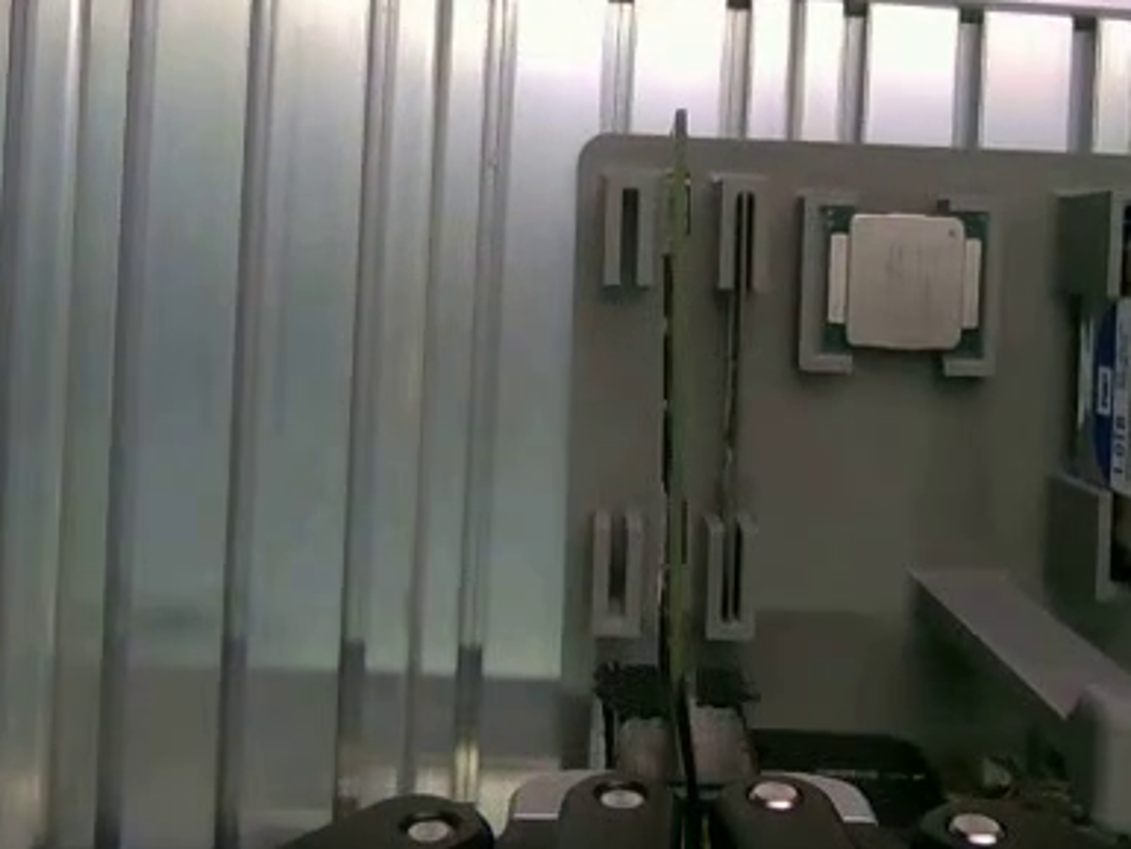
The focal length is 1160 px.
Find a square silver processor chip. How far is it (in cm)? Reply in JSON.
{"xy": [903, 257], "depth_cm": 37.3}
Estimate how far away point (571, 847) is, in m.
0.097
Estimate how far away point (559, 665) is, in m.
0.388
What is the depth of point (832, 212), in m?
0.376
